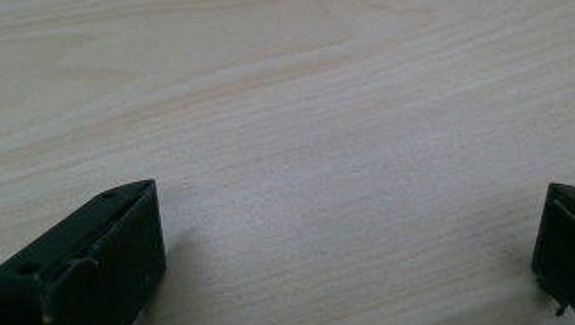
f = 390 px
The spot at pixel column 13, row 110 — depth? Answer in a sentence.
The camera sees the spot at pixel column 13, row 110 at a depth of 12.9 cm.

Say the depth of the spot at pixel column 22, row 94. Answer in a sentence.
The spot at pixel column 22, row 94 is at a depth of 13.2 cm.

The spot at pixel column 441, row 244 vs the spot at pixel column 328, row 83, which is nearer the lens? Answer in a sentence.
Of the spot at pixel column 441, row 244 and the spot at pixel column 328, row 83, nearest the camera position is the spot at pixel column 441, row 244.

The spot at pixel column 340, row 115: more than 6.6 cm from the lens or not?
Yep

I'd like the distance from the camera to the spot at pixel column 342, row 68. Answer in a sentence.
The spot at pixel column 342, row 68 appears at a camera distance of 12.9 cm.

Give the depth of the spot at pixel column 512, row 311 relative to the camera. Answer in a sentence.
The spot at pixel column 512, row 311 appears at a camera distance of 9.1 cm.

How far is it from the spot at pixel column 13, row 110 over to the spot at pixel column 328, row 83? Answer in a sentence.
Between the spot at pixel column 13, row 110 and the spot at pixel column 328, row 83, the distance is 10.2 cm.

